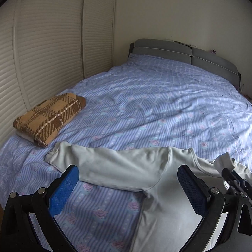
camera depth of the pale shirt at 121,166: 259mm
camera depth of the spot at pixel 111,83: 652mm
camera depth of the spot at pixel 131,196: 208mm
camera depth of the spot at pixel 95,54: 1533mm
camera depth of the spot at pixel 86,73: 1512mm
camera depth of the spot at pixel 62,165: 254mm
